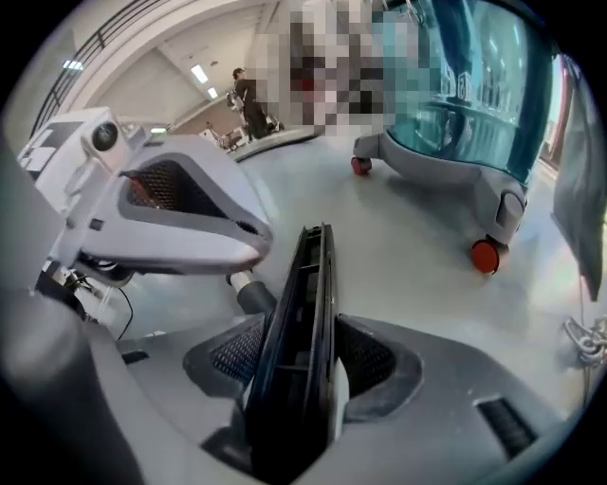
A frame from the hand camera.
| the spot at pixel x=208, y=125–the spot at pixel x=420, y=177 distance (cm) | 648.9 |
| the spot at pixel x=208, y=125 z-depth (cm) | 365.0 |
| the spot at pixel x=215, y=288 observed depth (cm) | 23.8 |
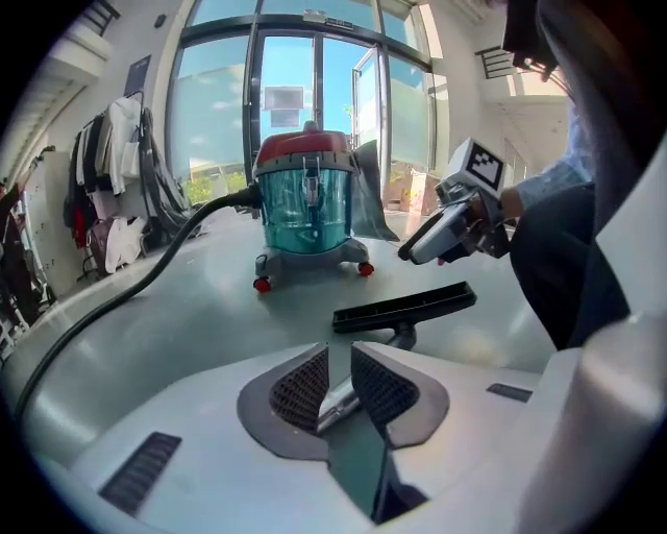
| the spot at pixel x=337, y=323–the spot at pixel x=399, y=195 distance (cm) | 233.8 |
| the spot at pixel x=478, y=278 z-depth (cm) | 47.5 |
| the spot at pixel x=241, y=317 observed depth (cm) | 33.9 |
